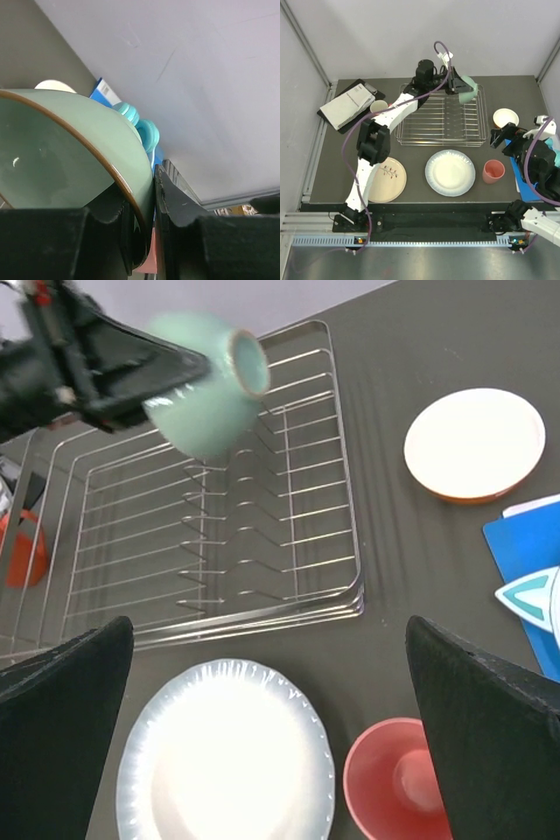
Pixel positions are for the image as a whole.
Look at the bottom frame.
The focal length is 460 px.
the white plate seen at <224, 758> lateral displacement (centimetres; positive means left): 4.7
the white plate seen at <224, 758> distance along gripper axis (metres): 0.053
